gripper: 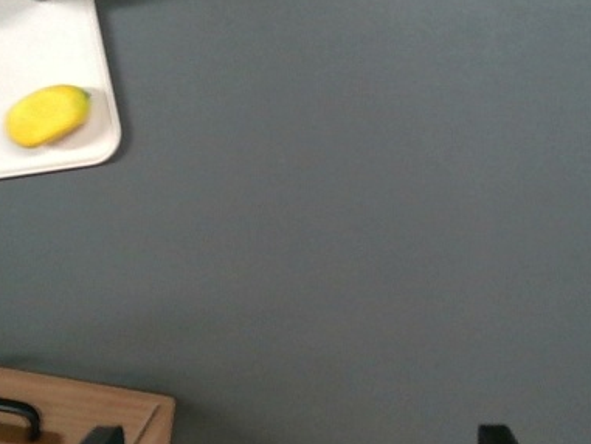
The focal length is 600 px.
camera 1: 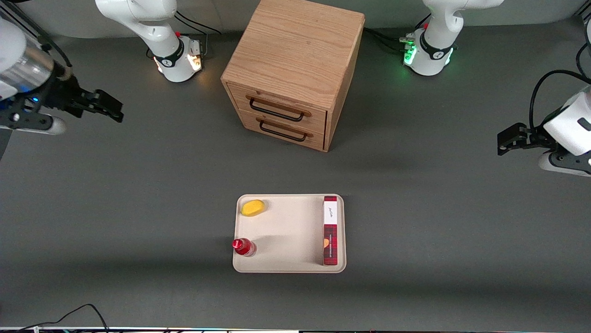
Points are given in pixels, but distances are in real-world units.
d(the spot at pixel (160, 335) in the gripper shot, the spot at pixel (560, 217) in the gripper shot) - 45.2 centimeters.
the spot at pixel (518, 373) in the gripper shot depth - 66.1 centimeters.
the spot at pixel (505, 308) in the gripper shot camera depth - 64.6 centimeters.
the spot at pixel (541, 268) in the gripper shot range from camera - 63.6 centimeters.
